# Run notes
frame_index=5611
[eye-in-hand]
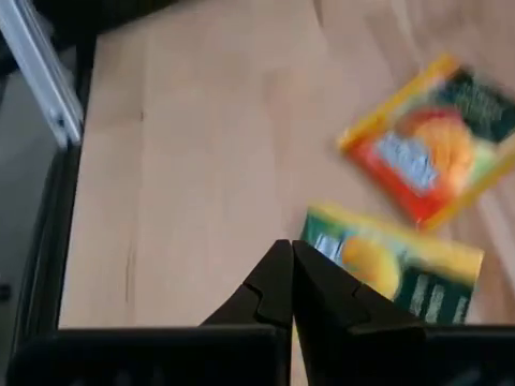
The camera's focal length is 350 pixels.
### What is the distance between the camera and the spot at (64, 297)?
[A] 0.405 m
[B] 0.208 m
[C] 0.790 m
[B]

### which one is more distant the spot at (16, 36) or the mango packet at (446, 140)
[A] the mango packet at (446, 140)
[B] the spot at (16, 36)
[B]

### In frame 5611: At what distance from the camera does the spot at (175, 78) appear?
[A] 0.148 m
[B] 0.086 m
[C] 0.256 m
[C]

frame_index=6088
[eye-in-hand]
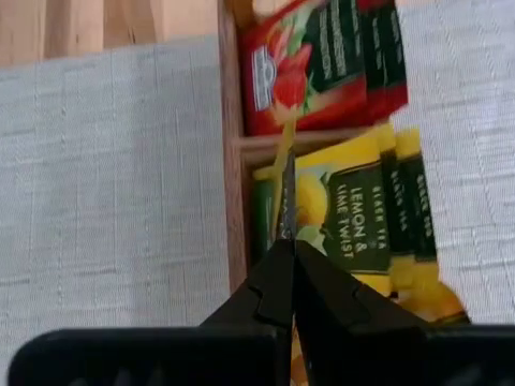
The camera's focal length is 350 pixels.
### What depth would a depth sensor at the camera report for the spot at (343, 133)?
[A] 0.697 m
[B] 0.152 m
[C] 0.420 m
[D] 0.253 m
[B]

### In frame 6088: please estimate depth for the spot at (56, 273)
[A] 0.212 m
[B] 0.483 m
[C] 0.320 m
[A]

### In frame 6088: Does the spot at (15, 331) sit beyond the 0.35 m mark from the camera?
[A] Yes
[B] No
[B]

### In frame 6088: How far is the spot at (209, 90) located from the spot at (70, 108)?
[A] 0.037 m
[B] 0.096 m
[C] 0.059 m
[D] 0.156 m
[B]

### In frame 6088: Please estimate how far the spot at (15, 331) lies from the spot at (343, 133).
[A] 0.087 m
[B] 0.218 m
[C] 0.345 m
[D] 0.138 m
[B]

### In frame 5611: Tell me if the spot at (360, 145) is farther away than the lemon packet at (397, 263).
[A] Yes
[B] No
[A]

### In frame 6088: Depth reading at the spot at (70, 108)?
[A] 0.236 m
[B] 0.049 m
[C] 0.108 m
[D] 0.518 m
[A]

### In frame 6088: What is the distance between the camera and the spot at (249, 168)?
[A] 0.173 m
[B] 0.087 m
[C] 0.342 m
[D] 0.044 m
[A]

